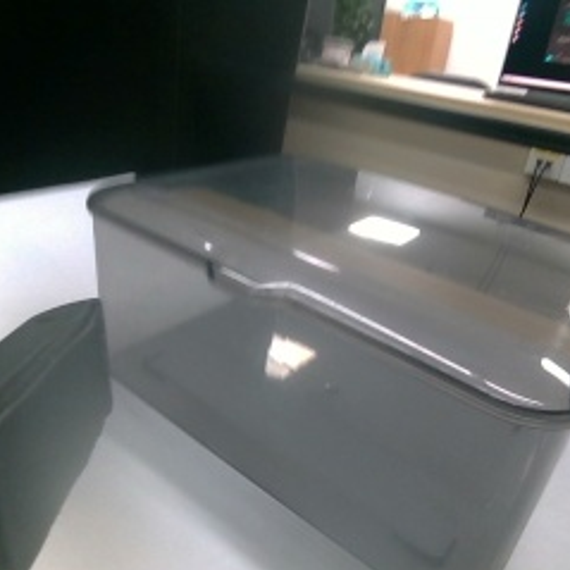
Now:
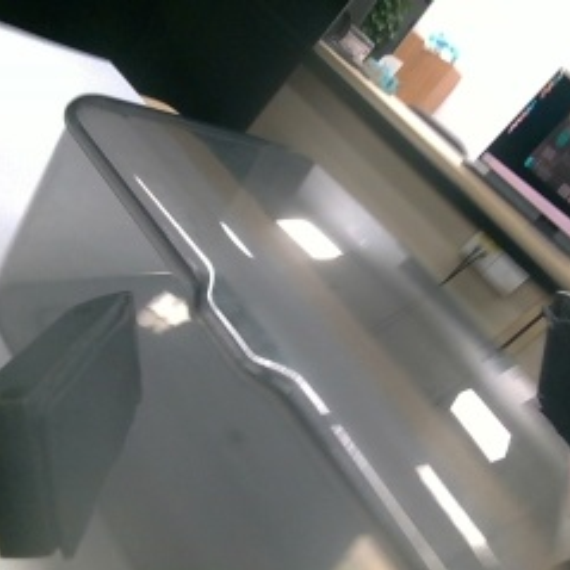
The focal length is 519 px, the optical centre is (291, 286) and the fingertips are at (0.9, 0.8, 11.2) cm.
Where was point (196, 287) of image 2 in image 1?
[207, 264]
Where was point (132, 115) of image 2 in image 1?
[139, 190]
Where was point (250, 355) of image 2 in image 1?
[257, 288]
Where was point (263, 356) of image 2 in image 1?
[268, 283]
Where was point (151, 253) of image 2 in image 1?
[185, 267]
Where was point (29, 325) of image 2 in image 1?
[141, 371]
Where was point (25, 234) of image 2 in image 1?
[110, 310]
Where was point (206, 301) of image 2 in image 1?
[219, 272]
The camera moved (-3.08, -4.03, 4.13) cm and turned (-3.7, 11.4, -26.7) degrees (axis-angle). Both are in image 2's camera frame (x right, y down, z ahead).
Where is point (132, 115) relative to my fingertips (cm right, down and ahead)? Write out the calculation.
In image 1: (139, 190)
Lens distortion: small
Corrected for the turn = (139, 190) rotated by (3.7, -11.4, 26.7) degrees = (94, 59)
Shift in y = 59 − 115 = -56 px
Pixels from centre = 59 − 286 = -227 px
Depth = (focal length × move down − pixels from centre × move ahead) ÷ shift = (519 × (-4.03) − (-227) × 4.13) ÷ (-56) = (-2091.57 − (-937.51)) ÷ (-56) = -1154.06 ÷ (-56) = 20.6 cm
Right of the camera = (x − centre x) × depth ÷ focal length = (132 − 291) × 20.6 ÷ 519 = -6.3 cm
Down from the camera = (y − centre y) × depth ÷ focal length = (115 − 286) × 20.6 ÷ 519 = -6.8 cm
Offset = (right, down, depth) − fingertips = (-6.3, -6.8, 20.6) − (0.9, 0.8, 11.2) = (-7.2, -7.6, 9.4) cm
Would the fingertips close on that exact spot? no
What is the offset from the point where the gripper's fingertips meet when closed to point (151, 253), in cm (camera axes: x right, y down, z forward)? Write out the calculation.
In image 1: (185, 267)
Lens distortion: small
Corrected for the turn = (185, 267) rotated by (3.7, -11.4, 26.7) degrees = (104, 159)
Shift in y = 159 − 253 = -94 px
Pixels from centre = 159 − 286 = -127 px
Depth = (focal length × move down − pixels from centre × move ahead) ÷ shift = (519 × (-4.03) − (-127) × 4.13) ÷ (-94) = (-2091.57 − (-524.51)) ÷ (-94) = -1567.06 ÷ (-94) = 16.7 cm
Right of the camera = (x − centre x) × depth ÷ focal length = (151 − 291) × 16.7 ÷ 519 = -4.5 cm
Down from the camera = (y − centre y) × depth ÷ focal length = (253 − 286) × 16.7 ÷ 519 = -1.1 cm
Offset = (right, down, depth) − fingertips = (-4.5, -1.1, 16.7) − (0.9, 0.8, 11.2) = (-5.4, -1.9, 5.5) cm
Would the fingertips close on that exact spot? no
